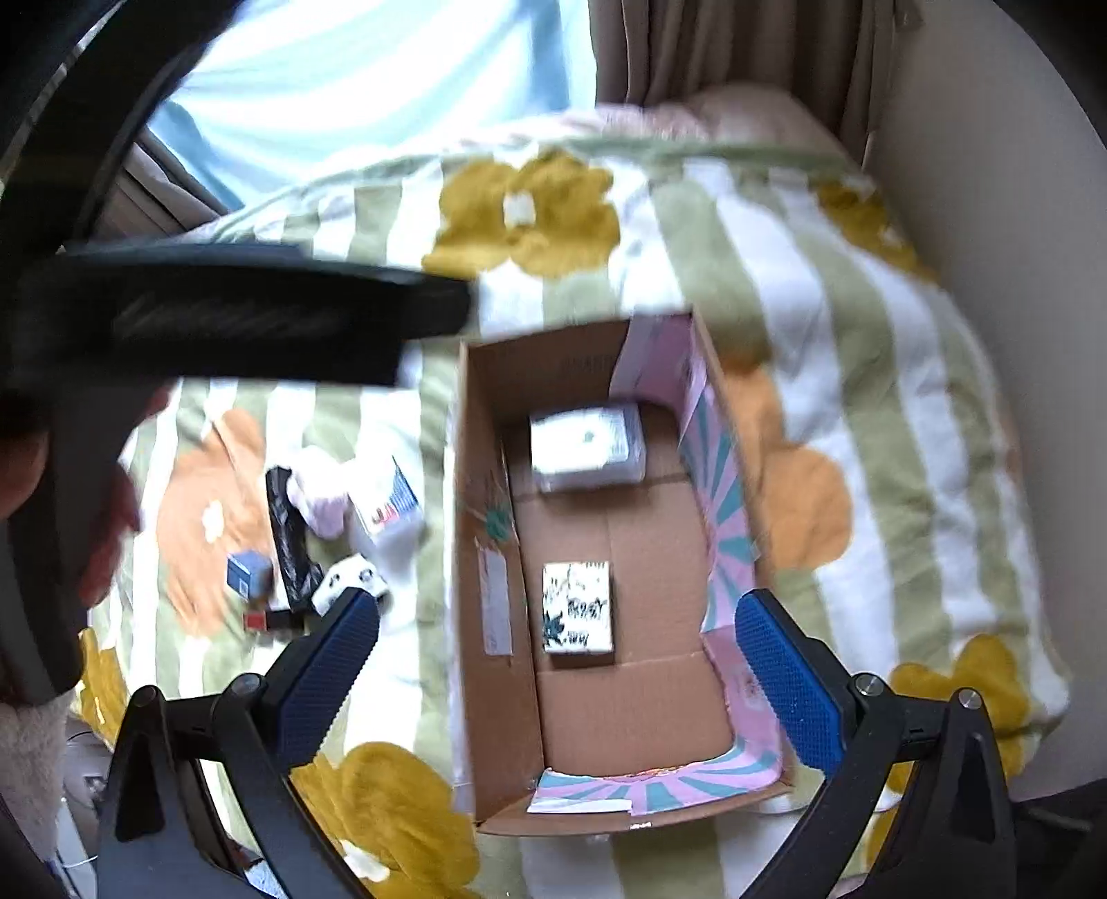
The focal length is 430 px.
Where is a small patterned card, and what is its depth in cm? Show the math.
Pixel: (578, 609)
Edges: (543, 607), (610, 607)
Size in the image = 610 - 543 = 67 px
Real size ≈ 4.6 cm
Depth = focal length × real size / size in the image = 430 × 4.6 / 67 = 29.5 cm
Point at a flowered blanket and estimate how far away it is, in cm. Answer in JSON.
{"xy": [899, 386], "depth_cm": 30.8}
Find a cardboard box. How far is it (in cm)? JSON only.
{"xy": [609, 705], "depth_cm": 26.7}
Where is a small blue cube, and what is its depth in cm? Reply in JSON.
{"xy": [248, 572], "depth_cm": 32.5}
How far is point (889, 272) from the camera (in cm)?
32.2
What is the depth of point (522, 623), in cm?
27.5
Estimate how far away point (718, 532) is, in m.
0.268
